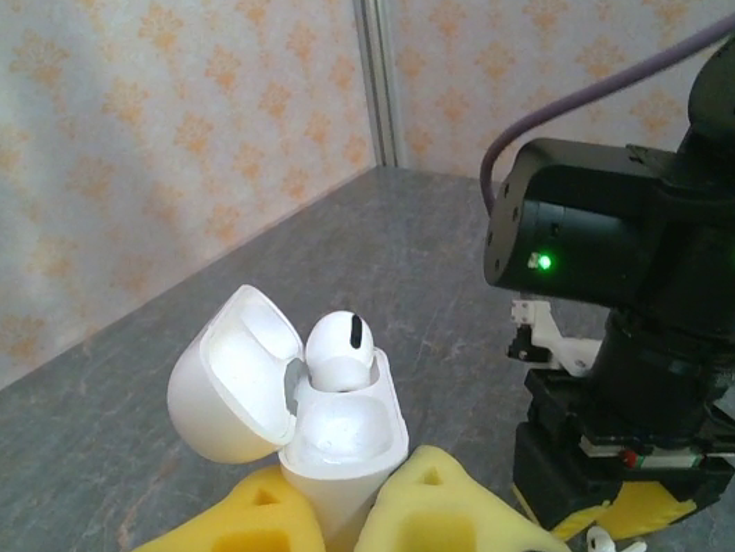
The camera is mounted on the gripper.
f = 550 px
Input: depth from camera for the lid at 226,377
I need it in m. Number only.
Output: 0.081
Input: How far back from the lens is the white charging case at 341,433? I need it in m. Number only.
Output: 0.090
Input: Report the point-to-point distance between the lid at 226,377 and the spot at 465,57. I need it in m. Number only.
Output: 0.808
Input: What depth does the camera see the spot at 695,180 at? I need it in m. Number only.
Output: 0.233
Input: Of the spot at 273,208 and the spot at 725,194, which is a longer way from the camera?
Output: spot at 273,208
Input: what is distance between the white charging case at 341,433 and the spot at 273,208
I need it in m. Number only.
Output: 0.738
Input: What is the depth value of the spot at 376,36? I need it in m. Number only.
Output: 0.848
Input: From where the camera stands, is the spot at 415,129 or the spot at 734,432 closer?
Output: spot at 734,432
